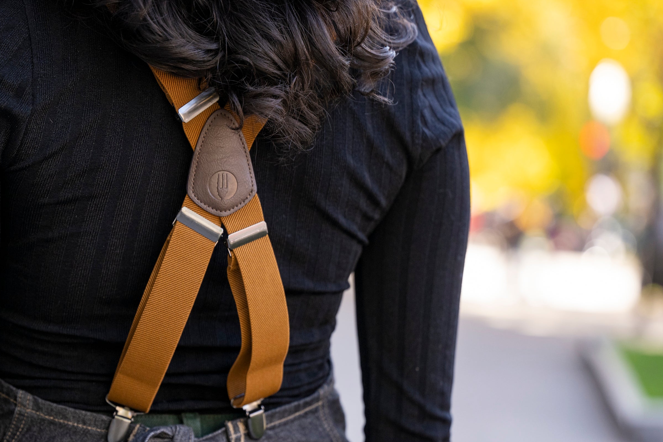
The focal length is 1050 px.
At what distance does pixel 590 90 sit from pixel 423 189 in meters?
21.7

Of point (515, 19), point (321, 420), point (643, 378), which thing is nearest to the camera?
point (321, 420)

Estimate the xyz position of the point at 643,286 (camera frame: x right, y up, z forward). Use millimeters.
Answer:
(4147, -871, 14365)

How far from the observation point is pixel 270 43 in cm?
116

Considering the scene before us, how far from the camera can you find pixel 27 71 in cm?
111

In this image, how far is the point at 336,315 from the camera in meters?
1.44

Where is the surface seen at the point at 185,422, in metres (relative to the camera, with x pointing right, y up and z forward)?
(-0.18, -0.25, 1.28)

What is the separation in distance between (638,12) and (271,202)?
1659cm

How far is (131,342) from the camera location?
118 cm

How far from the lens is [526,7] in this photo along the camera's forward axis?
18526 millimetres

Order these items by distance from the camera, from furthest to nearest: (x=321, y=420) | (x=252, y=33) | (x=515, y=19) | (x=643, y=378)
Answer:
(x=515, y=19)
(x=643, y=378)
(x=321, y=420)
(x=252, y=33)

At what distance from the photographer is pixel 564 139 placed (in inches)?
1386

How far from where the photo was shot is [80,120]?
1.14m

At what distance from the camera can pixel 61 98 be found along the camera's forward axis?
1.13 metres

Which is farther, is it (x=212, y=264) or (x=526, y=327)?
(x=526, y=327)

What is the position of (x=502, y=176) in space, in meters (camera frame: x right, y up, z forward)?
(6.05, 1.60, 37.89)

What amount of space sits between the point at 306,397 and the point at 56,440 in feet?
1.15

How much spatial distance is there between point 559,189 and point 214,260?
141 feet

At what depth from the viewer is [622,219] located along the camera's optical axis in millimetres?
37956

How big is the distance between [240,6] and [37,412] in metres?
0.53

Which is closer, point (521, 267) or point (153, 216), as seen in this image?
point (153, 216)

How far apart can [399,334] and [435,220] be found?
7.2 inches
